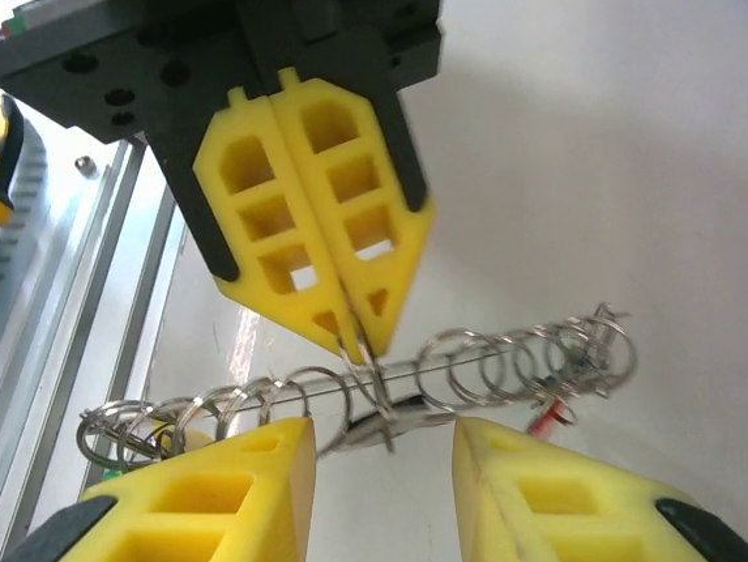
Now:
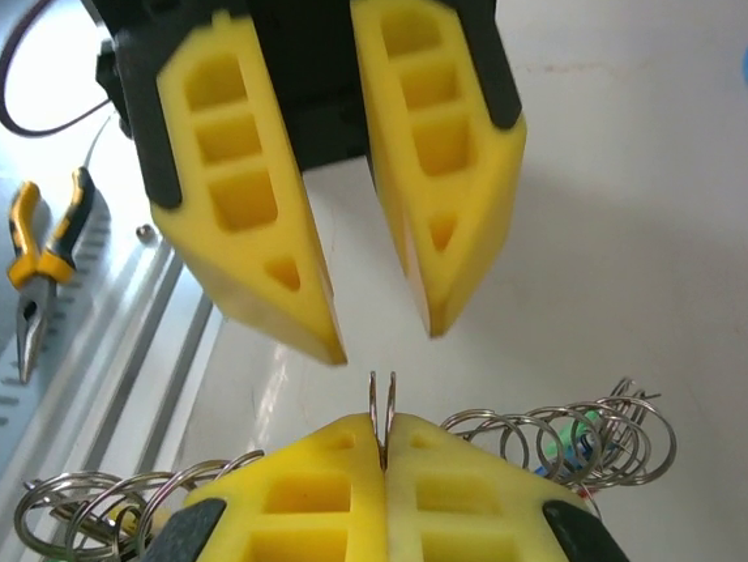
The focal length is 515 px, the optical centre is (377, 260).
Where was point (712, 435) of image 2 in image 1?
[669, 341]
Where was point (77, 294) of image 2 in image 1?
[20, 235]
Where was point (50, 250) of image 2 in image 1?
out of view
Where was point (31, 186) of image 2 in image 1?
out of view
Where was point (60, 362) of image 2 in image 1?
[12, 308]
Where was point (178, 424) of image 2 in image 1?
[141, 362]
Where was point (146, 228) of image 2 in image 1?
[86, 160]
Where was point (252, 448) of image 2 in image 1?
[218, 381]
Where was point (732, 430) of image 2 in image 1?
[689, 335]
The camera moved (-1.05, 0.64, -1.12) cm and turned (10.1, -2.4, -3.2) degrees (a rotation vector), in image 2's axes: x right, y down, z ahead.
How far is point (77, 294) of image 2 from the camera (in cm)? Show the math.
In image 1: (20, 235)
Lens distortion: small
Without the rotation = (20, 235) rotated by (-10.1, 2.4, 3.2) degrees = (49, 307)
Parallax in x = 49 - 77 = -28 px
Pixels from centre = 49 - 377 = -328 px
Depth = (focal length × move right - pixels from centre × move ahead) / parallax = (515 × (-1.05) - (-328) × (-1.12)) / (-28) = (-540.75 - 367.36) / (-28) = -908.11 / (-28) = 32.4 cm
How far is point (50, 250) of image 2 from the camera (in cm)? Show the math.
In image 1: out of view, so can't triangulate
Depth ≈ 31.6 cm
